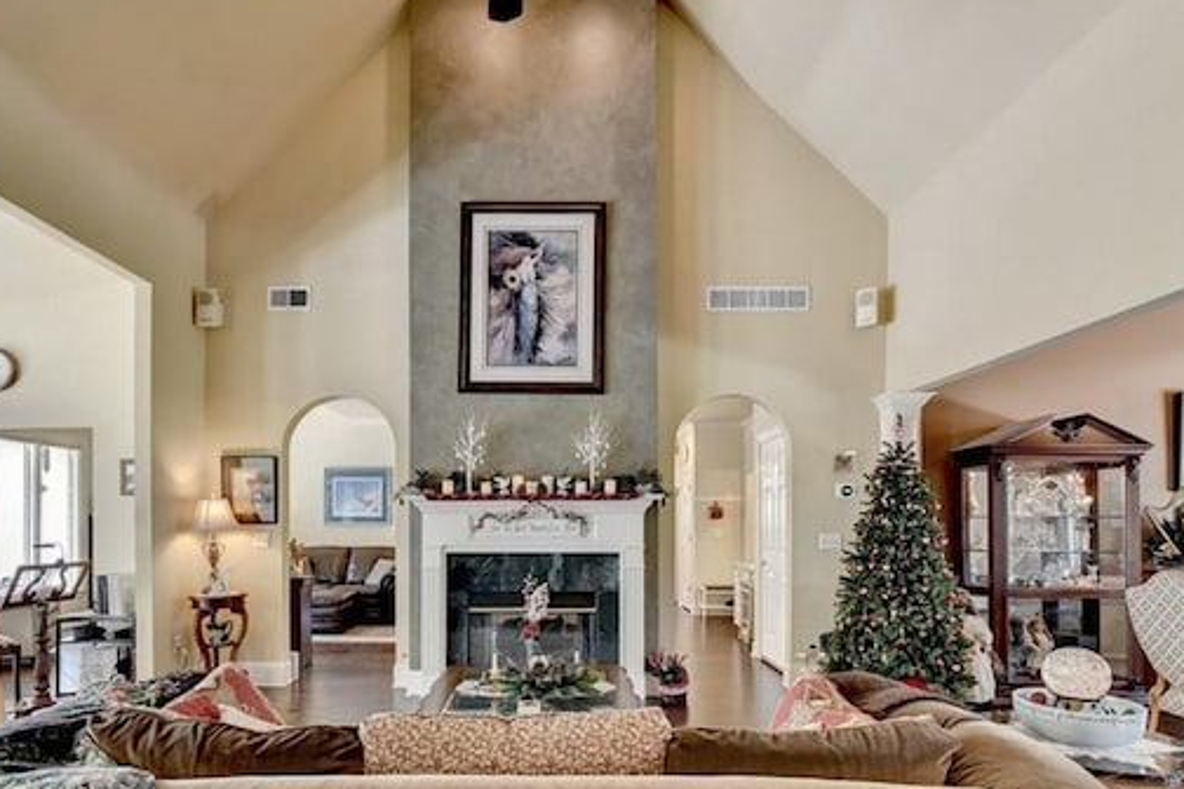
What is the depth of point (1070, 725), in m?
2.115
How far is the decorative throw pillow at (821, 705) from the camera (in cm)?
233.0
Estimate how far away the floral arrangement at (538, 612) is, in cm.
430.9
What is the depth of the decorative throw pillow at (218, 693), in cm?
251.5
